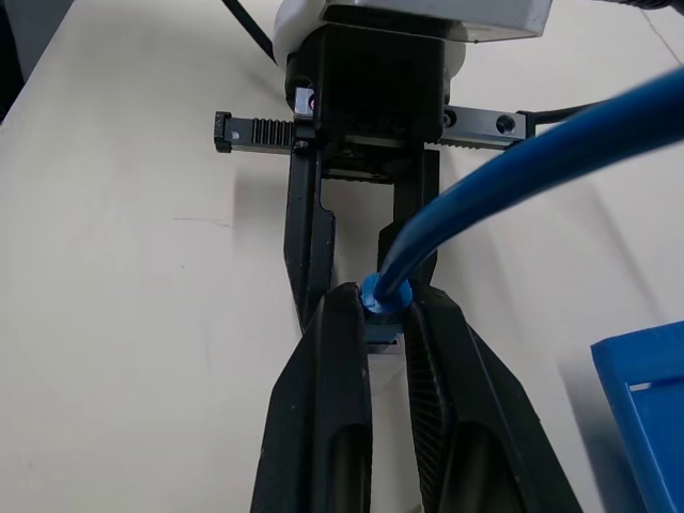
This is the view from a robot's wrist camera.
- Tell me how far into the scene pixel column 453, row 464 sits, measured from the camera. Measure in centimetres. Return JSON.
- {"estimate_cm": 6.2}
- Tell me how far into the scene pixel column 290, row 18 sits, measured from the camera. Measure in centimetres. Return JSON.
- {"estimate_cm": 11.6}
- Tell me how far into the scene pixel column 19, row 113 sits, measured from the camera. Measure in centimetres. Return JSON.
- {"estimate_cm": 19.6}
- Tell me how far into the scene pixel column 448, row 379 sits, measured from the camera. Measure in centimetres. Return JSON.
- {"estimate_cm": 6.5}
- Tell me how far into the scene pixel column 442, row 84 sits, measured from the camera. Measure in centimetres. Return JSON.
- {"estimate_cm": 12.1}
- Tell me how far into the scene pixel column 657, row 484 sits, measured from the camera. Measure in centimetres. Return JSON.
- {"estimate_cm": 13.1}
